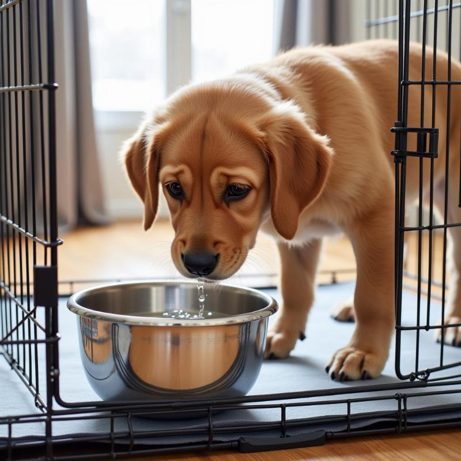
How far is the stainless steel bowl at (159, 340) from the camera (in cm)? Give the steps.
Endpoints: (67, 306), (277, 306)
True span ~ 16.7 cm
Apparent span = 277 - 67 = 210 px
Focal length ~ 1130 px
Depth = focal length * true span / apparent span = 1130 * 16.7 / 210 = 89.9 cm
